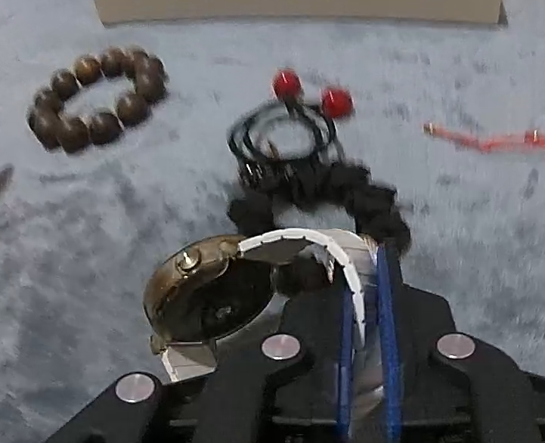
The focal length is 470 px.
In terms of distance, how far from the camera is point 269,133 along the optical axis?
23.3 centimetres

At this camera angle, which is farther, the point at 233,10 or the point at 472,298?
the point at 233,10

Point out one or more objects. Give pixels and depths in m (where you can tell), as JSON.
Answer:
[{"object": "black scrunchie", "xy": [329, 197], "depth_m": 0.194}, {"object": "watch", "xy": [216, 299], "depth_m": 0.124}, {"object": "tray", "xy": [284, 1], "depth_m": 0.309}, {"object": "brown bead bracelet", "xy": [99, 106]}]

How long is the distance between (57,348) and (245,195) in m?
0.10

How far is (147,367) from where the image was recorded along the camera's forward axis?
16.4 cm

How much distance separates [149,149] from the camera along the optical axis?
239 mm

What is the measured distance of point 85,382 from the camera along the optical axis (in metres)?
0.16

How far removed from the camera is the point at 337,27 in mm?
299

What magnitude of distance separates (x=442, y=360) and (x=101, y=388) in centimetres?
13.3

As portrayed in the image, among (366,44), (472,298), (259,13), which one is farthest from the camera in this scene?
(259,13)

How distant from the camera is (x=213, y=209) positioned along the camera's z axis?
8.01 inches

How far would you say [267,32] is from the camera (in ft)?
1.01

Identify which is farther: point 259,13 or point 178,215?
point 259,13

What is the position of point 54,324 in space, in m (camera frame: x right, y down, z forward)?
(-0.092, 0.046, 0.178)

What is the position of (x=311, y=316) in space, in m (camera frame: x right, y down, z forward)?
(0.007, 0.019, 0.090)

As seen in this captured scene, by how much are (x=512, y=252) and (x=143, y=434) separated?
0.15 m

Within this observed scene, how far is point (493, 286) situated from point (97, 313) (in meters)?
0.15

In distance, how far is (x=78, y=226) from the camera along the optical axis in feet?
0.69
